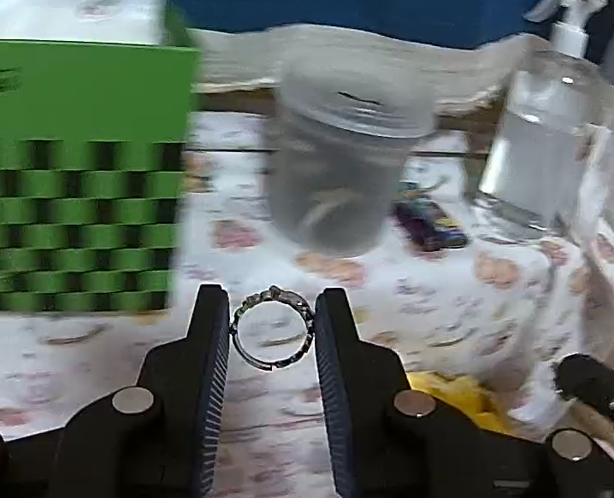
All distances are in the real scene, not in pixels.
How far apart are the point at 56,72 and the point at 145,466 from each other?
0.487 feet

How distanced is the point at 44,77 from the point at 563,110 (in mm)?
361

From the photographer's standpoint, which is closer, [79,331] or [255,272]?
[79,331]

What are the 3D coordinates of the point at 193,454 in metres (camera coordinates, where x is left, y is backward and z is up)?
(0.017, -0.075, -0.032)

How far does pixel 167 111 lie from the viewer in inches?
7.51

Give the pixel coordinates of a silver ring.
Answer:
[274,342]

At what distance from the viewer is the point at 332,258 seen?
323mm

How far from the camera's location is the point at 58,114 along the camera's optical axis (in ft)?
0.571

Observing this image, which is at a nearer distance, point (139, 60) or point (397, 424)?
point (397, 424)

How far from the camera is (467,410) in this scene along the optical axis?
35.8 centimetres

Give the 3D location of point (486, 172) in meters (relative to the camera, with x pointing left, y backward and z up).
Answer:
(-0.145, -0.403, 0.057)

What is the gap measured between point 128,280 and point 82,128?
8.0cm

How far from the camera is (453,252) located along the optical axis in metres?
0.360

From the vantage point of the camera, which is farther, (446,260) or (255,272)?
(446,260)

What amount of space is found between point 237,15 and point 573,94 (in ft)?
0.862

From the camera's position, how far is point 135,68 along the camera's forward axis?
17.6cm

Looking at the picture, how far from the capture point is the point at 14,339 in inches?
9.95

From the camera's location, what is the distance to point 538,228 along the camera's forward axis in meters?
0.411
